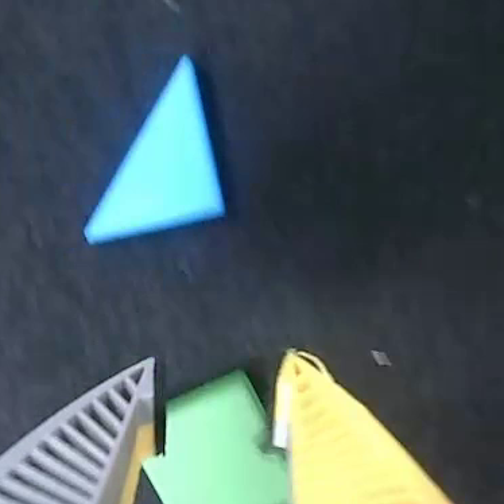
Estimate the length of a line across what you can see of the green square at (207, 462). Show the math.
Physical size ≈ 3.1 cm
Opposite edges: (154, 485), (263, 439)
Apparent size = √((263 − 154)² + (485 − 439)²) = 118 px
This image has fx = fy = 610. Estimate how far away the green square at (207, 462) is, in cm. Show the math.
Distance from the camera = focal length × physical size / apparent size = 610 × 3.1 / 118 = 16.0 cm
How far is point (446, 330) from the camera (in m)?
0.151
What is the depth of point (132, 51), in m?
0.139
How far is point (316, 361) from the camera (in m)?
0.155
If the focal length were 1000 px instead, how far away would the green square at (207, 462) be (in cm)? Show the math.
Distance from the camera = focal length × physical size / apparent size = 1000 × 3.1 / 118 = 26.3 cm
